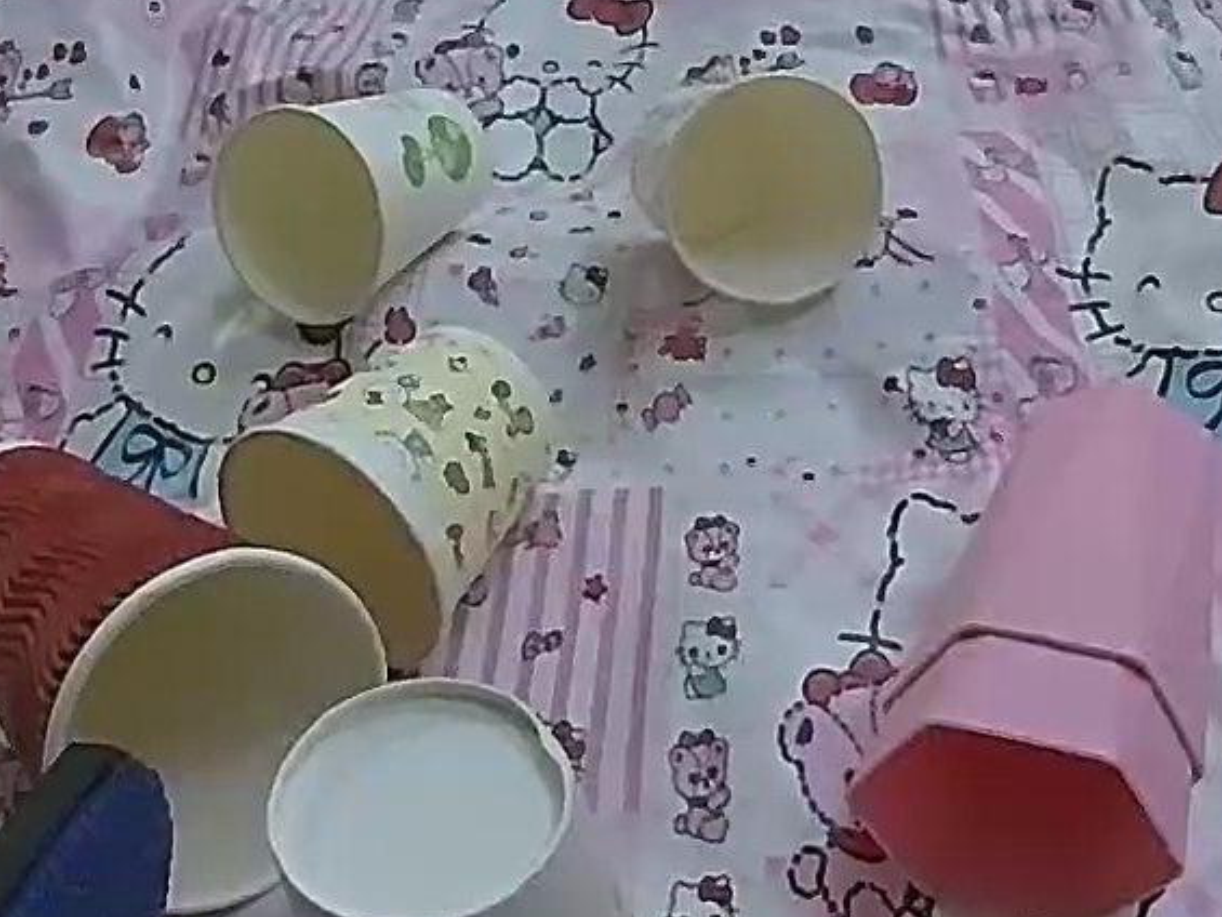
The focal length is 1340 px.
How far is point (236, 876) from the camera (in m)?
0.277
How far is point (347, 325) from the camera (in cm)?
43.0
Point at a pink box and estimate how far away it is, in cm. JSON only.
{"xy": [1028, 775], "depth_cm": 23.3}
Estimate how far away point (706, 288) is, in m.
0.436
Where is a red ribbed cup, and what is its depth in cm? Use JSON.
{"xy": [42, 541], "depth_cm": 27.5}
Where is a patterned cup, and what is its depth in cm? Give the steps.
Pixel: (416, 472)
Edges: (322, 400), (500, 545)
Span in pixels = √((500 - 322)² + (545 - 400)²) = 230 px
Physical span ≈ 5.6 cm
Depth = focal length · physical span / span in pixels = 1340 · 5.6 / 230 = 32.6 cm
